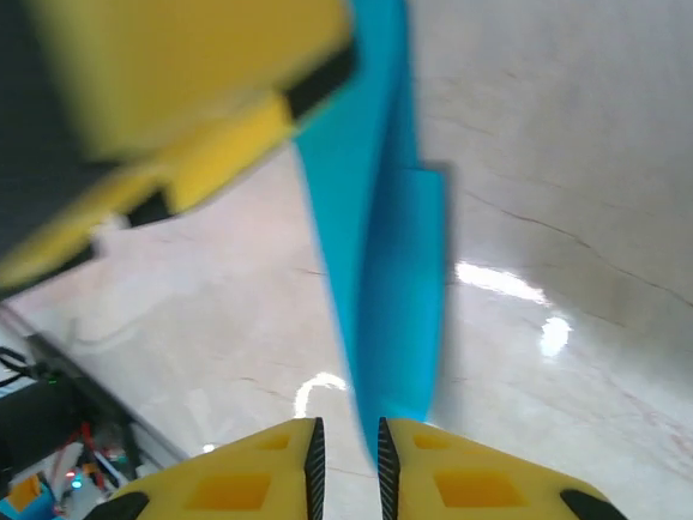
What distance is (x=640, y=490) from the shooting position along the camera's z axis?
0.108m

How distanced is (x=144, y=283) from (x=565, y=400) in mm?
215

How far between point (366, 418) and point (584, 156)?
101 mm

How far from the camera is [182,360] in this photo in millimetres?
252

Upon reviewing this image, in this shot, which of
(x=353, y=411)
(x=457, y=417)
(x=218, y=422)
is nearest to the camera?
(x=457, y=417)

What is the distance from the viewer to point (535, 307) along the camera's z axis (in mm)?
111

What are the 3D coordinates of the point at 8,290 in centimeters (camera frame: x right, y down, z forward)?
(-5.1, 0.5, 7.0)

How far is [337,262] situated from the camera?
0.485 feet

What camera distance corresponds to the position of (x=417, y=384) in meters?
0.137

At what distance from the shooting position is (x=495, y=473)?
0.069 m

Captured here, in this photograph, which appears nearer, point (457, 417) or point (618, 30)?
point (618, 30)

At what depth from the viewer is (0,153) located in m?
0.047

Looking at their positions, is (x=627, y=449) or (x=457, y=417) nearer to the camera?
(x=627, y=449)

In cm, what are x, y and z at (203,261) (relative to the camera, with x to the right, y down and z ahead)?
(-6.2, 0.1, 20.5)

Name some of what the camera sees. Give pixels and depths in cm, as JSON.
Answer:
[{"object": "paper", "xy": [379, 239], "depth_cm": 13.3}]

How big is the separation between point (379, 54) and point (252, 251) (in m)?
0.090

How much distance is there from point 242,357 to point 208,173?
4.24 inches

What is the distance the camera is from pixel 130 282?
0.265m
